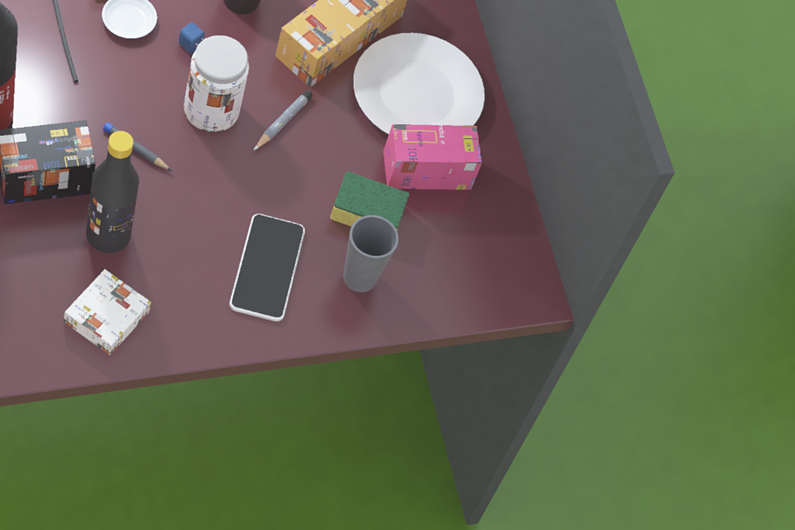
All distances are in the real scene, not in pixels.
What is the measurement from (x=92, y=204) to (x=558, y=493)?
3.796ft

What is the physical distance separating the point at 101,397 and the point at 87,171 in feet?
2.542

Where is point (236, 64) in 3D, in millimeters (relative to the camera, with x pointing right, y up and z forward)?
(-218, 271, 2859)

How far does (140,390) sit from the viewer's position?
3.527 metres

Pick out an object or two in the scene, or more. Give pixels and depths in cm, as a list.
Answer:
- box (107, 311): 275.6 cm
- cup (368, 252): 286.8 cm

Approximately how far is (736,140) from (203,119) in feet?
4.655

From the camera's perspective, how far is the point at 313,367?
360.8 cm

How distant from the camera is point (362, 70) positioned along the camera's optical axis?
9.966 ft

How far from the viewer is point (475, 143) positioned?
294.1cm

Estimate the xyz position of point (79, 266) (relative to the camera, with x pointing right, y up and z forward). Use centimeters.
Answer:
(-42.2, -0.2, 281.4)

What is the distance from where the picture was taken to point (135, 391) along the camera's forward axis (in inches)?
138.77

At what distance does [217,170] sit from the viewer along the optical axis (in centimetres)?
292.8

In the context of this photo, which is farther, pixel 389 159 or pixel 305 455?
pixel 305 455

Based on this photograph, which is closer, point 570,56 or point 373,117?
point 570,56

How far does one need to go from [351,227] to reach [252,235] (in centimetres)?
16.2

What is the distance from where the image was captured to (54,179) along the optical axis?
110.77 inches

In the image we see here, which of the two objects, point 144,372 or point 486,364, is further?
point 486,364

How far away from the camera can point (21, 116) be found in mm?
2912
